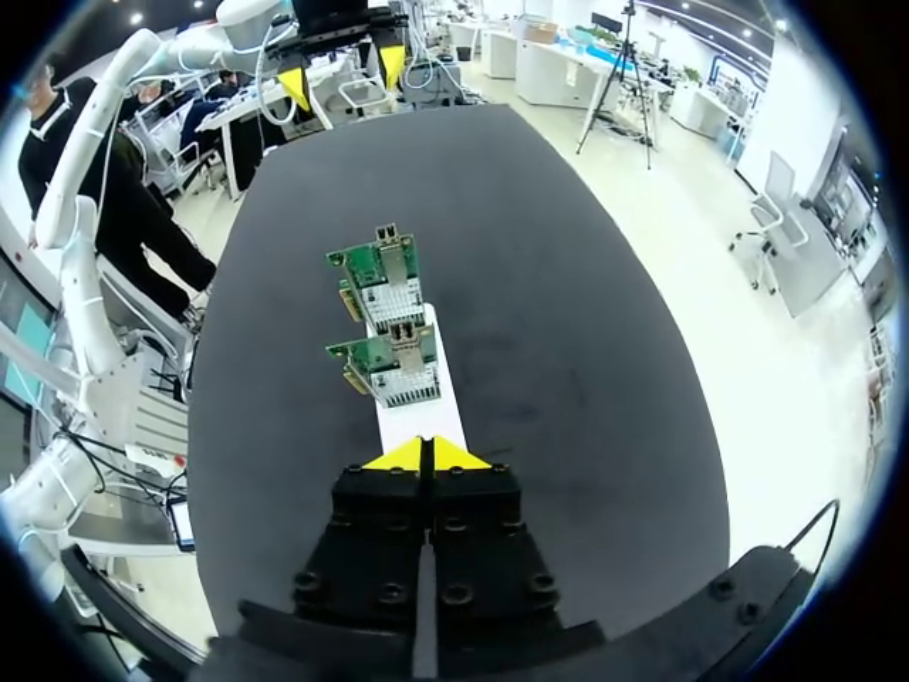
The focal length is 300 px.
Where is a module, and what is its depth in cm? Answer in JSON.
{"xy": [379, 290], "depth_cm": 24.6}
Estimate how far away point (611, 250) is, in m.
0.37
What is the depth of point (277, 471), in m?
0.27
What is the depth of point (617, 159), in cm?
177.0
